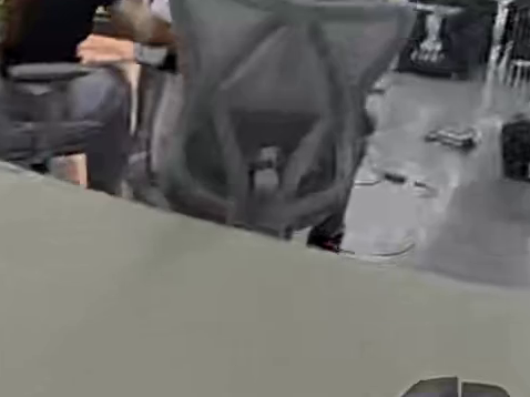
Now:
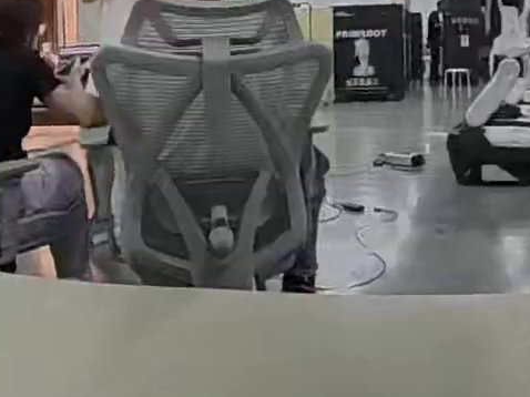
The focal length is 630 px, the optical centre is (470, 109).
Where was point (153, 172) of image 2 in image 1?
[210, 100]
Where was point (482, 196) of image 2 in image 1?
[525, 192]
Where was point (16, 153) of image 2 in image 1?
[69, 57]
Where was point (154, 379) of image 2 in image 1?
[156, 307]
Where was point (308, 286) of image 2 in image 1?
[334, 245]
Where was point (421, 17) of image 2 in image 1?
[498, 4]
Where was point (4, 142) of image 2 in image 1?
[60, 44]
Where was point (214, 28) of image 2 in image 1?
out of view
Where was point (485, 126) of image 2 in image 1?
out of view
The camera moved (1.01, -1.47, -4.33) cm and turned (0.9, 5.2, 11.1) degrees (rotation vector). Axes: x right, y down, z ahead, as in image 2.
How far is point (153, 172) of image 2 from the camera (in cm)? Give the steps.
Same point in image 1: (210, 100)
Lens distortion: too large to triangulate
Estimated depth ≈ 128.3 cm
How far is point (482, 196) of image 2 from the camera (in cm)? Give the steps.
Same point in image 1: (525, 192)
Lens distortion: small
Without the rotation = (525, 192) rotated by (-0.9, -5.2, -11.1) degrees = (484, 195)
Parallax in x = 484 − 482 = 2 px, too small to triangulate
Estimated depth ≈ 366.9 cm
